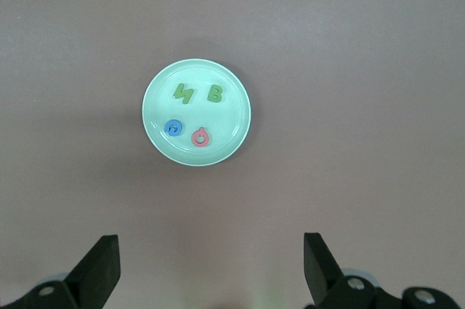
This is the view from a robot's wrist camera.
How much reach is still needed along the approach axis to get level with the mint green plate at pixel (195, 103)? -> 433 mm
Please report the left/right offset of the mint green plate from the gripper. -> Left 54 mm
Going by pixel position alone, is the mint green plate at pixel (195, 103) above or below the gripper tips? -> Above
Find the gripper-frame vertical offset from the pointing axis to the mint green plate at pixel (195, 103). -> Up 51 mm
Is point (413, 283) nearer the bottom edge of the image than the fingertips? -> Yes
